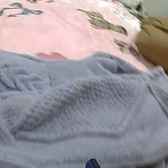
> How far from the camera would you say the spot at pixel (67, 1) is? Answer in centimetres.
91.1cm.
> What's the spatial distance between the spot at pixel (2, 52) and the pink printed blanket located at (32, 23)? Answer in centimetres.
29.0cm.
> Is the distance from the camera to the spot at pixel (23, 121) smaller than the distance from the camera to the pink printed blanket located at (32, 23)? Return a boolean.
True
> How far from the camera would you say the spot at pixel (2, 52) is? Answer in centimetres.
24.6cm.
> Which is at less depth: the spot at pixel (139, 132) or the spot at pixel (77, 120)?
The spot at pixel (77, 120).
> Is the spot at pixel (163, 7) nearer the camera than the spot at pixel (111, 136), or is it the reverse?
The spot at pixel (111, 136).
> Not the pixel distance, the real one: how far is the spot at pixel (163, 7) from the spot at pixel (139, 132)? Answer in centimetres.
328.2cm.
